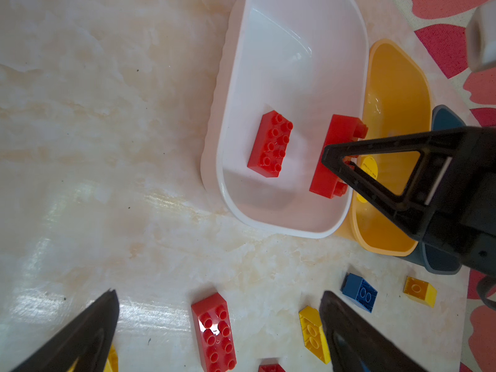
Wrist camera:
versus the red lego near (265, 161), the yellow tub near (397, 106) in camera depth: farther
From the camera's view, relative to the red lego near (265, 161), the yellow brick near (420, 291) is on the right.
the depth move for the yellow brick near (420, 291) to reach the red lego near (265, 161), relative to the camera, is closer
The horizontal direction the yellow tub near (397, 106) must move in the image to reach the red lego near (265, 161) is left.
